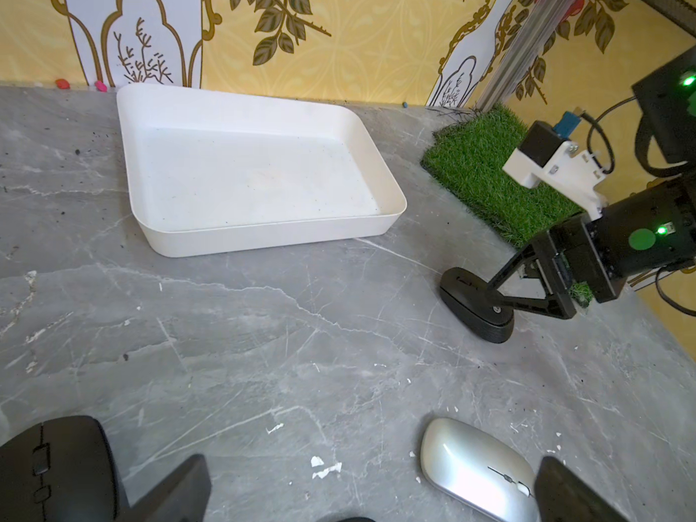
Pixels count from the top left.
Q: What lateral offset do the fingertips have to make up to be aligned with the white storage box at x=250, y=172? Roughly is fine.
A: Left by 0.14m.
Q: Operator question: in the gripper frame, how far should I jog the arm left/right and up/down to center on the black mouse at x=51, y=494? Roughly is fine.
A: Left by 0.17m, then down by 0.08m.
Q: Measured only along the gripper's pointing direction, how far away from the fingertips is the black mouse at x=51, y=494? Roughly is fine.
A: 0.05m.
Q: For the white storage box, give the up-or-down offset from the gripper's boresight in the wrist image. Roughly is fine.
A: Up by 0.02m.
